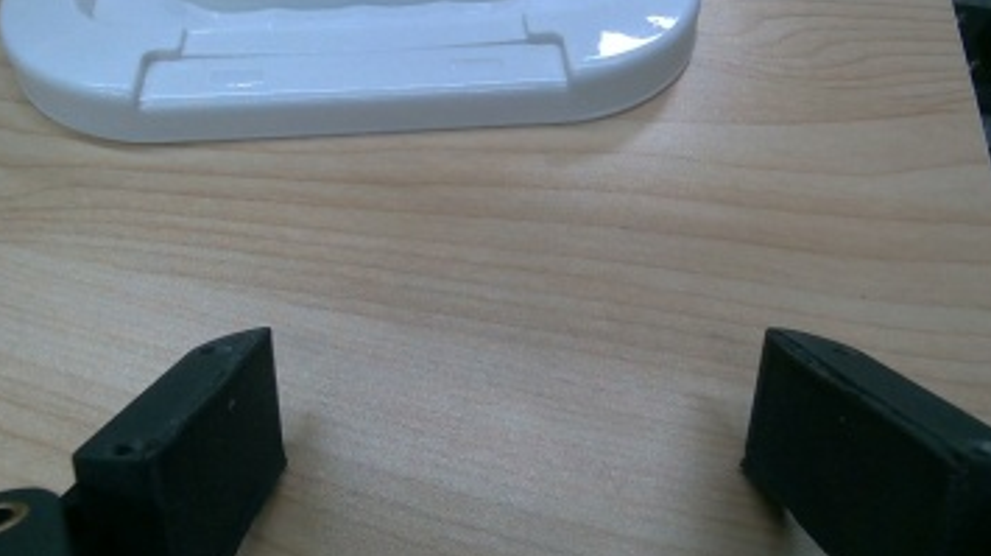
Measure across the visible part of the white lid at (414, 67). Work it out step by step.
Physical span ≈ 15.0 cm
Edges: (15, 67), (682, 67)
Apparent span = 682 − 15 = 667 px
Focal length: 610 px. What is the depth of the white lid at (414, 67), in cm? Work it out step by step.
Depth = focal length × physical span / apparent span = 610 × 15.0 / 667 = 13.7 cm
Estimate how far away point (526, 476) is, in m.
0.101
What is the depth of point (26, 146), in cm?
13.6
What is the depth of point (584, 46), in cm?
13.4
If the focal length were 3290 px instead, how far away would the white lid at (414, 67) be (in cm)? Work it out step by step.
Depth = focal length × physical span / apparent span = 3290 × 15.0 / 667 = 74.0 cm
